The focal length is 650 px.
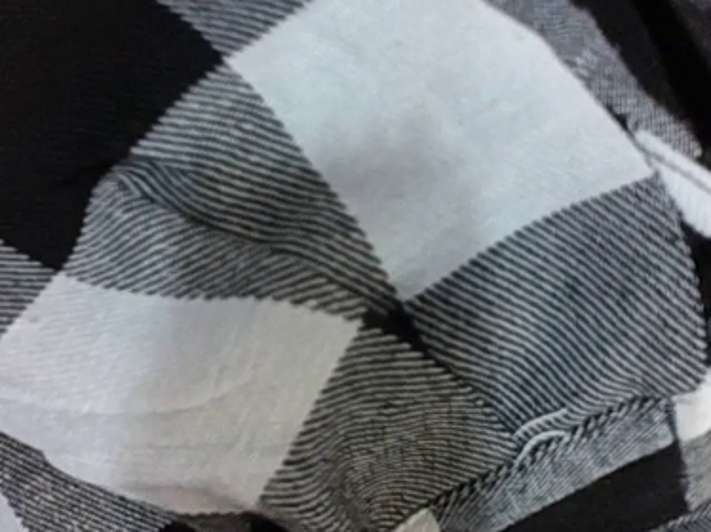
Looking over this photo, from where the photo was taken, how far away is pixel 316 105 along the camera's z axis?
0.074 metres

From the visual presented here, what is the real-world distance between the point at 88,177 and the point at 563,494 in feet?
0.255

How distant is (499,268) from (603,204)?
15 millimetres

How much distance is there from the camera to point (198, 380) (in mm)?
77

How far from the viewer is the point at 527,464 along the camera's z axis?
8.6 centimetres

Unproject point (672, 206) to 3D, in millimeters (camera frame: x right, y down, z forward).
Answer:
(38, -7, 72)

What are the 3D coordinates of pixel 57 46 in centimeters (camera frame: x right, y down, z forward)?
(-3.6, -2.6, 6.9)

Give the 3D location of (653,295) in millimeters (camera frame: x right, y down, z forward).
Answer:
(36, 4, 73)

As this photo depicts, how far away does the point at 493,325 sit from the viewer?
7.9 centimetres

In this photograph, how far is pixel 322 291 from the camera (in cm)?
8.0

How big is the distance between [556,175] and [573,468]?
0.136ft

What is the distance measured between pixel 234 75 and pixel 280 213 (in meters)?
0.018

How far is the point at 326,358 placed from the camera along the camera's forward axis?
0.081 metres

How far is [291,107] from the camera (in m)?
0.074

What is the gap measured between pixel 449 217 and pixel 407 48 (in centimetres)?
2.1

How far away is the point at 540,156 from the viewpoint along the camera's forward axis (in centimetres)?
7.3

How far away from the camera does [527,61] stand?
7.2cm
